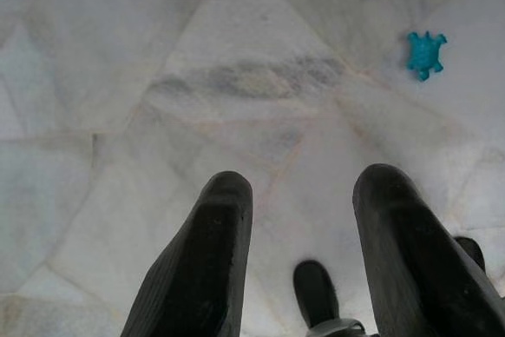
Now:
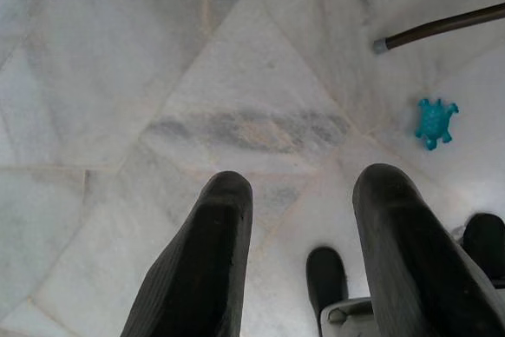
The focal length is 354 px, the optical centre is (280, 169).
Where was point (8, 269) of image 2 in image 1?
[22, 237]
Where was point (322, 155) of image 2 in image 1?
[320, 96]
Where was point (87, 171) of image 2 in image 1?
[93, 135]
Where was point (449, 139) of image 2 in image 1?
[441, 68]
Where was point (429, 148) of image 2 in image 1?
[423, 79]
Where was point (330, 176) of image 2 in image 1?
[330, 116]
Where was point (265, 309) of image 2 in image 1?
[278, 251]
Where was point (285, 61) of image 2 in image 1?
[278, 12]
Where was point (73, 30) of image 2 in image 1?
[71, 3]
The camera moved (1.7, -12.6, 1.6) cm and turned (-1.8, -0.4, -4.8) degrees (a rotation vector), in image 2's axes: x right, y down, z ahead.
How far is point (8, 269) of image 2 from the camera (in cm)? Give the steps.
Match in image 1: (22, 237)
Lens distortion: small
Without the rotation = (22, 237) rotated by (1.8, 0.4, 4.8) degrees = (23, 204)
Parallax in y = 204 - 269 = -65 px
Pixels from centre = 204 - 169 = 35 px
Depth = (focal length * move down - pixels from centre * move ahead) / parallax = (354 * (-12.6) - 35 * 1.6) / (-65) = (-4460.4 - 56) / (-65) = -4516.4 / (-65) = 69.5 cm
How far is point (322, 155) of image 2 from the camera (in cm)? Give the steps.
Match in image 1: (320, 96)
Lens distortion: small
Without the rotation = (320, 96) rotated by (1.8, 0.4, 4.8) degrees = (329, 88)
Parallax in y = 88 - 155 = -67 px
Pixels from centre = 88 - 169 = -81 px
Depth = (focal length * move down - pixels from centre * move ahead) / parallax = (354 * (-12.6) - (-81) * 1.6) / (-67) = (-4460.4 - (-129.6)) / (-67) = -4330.8 / (-67) = 64.6 cm
